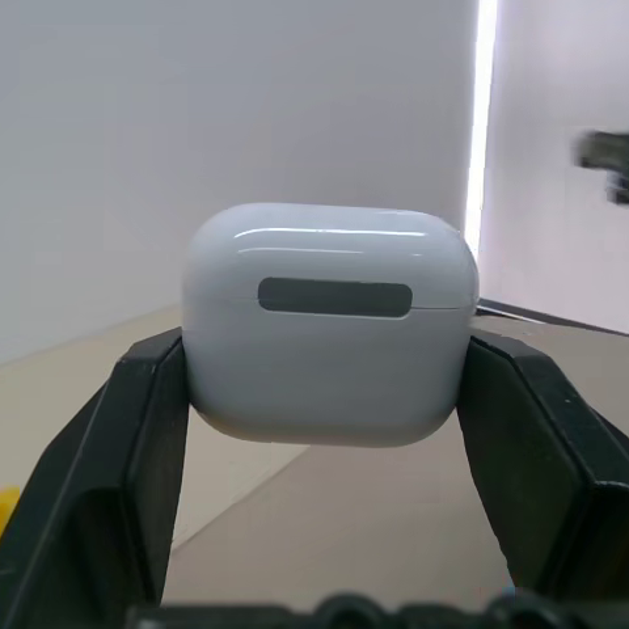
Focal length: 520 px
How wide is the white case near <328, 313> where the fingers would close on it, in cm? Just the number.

4.7

